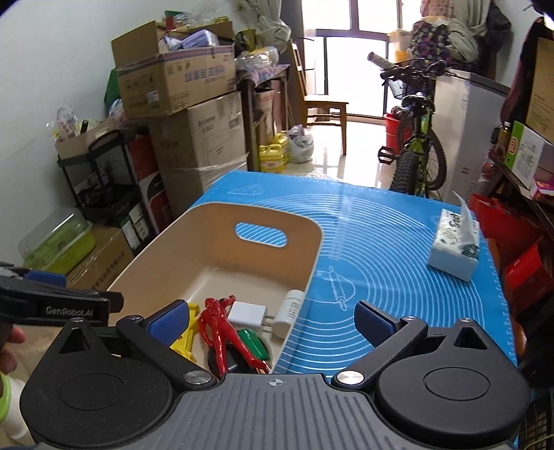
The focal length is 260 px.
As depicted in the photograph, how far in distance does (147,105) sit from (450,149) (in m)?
1.583

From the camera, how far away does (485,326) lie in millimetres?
289

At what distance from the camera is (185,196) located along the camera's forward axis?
110.7cm

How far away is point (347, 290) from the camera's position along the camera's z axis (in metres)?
0.377

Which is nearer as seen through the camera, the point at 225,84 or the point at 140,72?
the point at 140,72

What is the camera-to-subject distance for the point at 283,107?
1.784 metres

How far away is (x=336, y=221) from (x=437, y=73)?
1.209 meters

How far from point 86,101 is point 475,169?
2.117 m

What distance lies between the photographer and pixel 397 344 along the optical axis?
0.071 meters

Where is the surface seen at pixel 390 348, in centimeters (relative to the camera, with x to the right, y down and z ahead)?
(3.5, 3.2, 7.0)

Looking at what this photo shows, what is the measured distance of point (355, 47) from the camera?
7.213ft

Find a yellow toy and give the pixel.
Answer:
(189, 338)

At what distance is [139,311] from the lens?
0.952 feet

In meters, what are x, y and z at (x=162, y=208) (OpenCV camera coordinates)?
(-0.567, -0.176, 1.191)

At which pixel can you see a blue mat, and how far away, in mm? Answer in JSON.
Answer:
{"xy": [381, 249], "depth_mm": 439}

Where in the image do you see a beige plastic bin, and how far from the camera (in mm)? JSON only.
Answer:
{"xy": [166, 239], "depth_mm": 323}

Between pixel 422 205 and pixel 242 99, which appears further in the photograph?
pixel 242 99

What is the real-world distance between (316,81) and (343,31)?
73.8 cm

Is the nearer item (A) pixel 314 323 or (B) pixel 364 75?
(A) pixel 314 323

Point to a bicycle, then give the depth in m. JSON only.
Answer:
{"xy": [416, 138], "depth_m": 0.861}

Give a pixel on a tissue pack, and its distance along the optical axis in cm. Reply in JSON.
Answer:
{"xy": [455, 248], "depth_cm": 35.3}

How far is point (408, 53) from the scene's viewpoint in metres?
1.435

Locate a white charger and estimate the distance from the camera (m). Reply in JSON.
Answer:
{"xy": [248, 313], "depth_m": 0.326}
